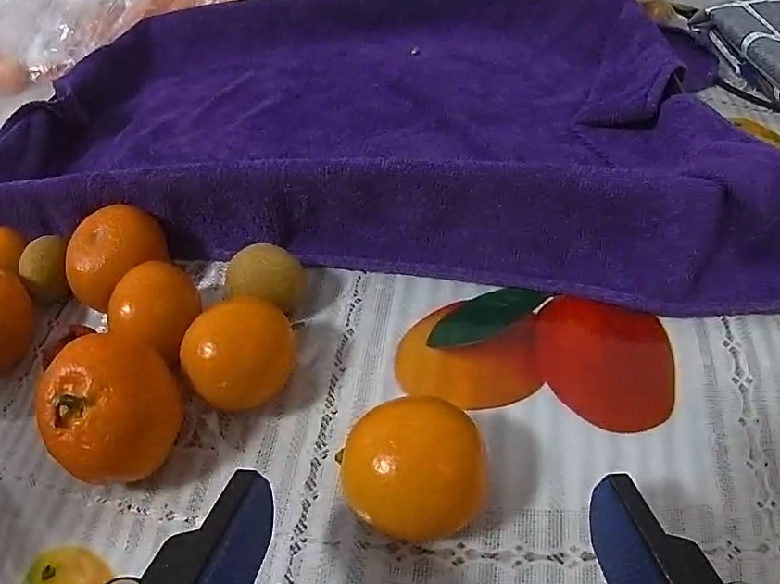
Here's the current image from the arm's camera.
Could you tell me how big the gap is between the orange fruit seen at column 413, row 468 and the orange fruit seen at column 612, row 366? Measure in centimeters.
3.8 cm
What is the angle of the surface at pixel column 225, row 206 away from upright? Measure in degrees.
8°
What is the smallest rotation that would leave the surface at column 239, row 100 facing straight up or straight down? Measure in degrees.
1°
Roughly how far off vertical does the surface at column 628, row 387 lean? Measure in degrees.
88°
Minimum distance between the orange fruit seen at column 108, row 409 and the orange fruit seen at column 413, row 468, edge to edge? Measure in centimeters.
4.8 cm
